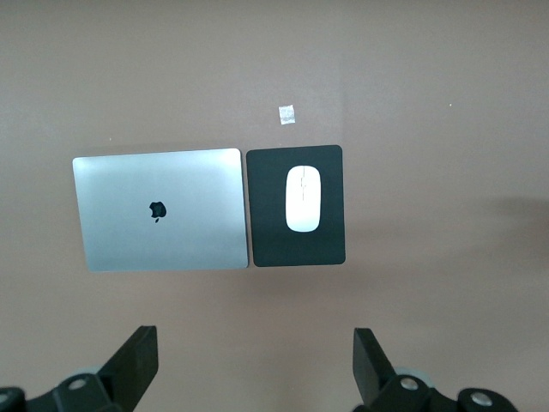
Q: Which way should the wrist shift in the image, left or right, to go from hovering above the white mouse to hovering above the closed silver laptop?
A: left
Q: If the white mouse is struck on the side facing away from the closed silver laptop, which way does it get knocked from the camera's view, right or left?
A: left
